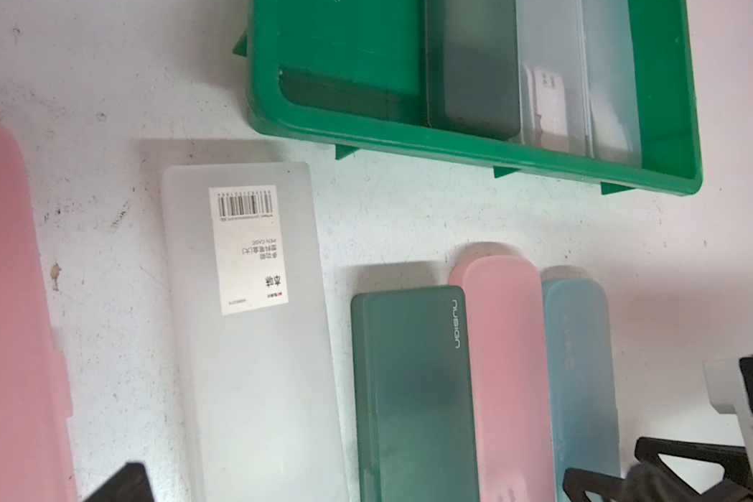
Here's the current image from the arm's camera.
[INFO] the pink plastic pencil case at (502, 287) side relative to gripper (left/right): Right.
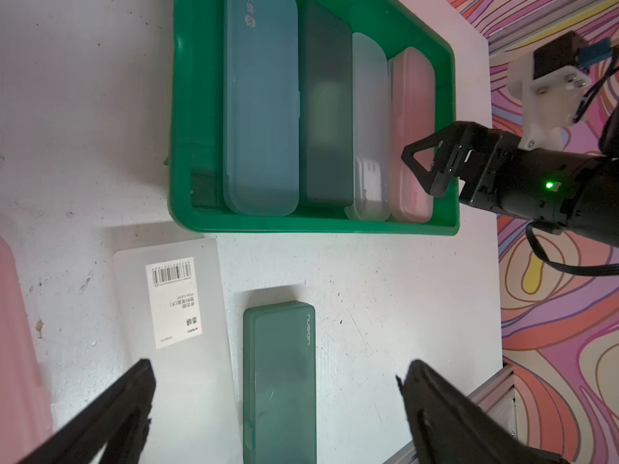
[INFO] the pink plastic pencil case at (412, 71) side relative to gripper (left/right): Right.
